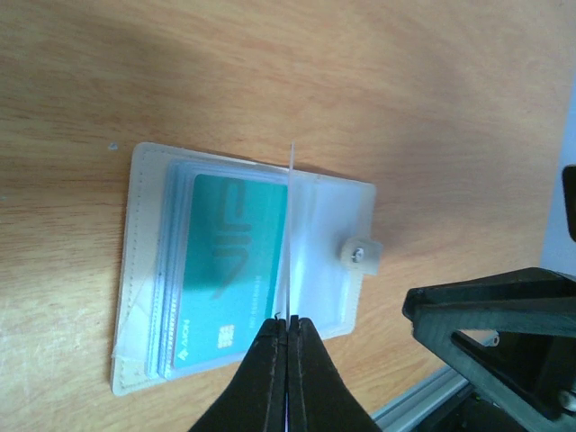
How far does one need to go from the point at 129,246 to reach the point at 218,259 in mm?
38

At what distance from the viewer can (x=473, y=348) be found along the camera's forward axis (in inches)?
6.43

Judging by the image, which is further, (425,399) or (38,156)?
(425,399)

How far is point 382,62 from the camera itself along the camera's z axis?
22.9cm

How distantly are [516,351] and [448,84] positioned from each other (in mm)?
210

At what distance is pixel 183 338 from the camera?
153mm

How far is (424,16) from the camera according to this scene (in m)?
0.252

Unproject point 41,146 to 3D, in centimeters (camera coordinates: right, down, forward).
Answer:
(-8.3, -2.3, 11.9)

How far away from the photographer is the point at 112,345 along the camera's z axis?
144 millimetres

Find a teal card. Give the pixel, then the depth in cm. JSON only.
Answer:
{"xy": [229, 270], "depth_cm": 16.3}

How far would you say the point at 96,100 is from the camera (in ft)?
0.417

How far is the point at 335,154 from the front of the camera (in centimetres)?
21.3

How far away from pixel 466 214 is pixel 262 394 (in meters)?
0.347

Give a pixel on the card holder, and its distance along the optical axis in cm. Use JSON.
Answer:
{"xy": [144, 270], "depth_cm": 14.2}

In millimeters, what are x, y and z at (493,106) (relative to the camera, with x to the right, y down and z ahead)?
(210, -108, 352)

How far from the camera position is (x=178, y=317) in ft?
0.494

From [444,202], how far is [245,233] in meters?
0.220

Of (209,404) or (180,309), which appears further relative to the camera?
(209,404)
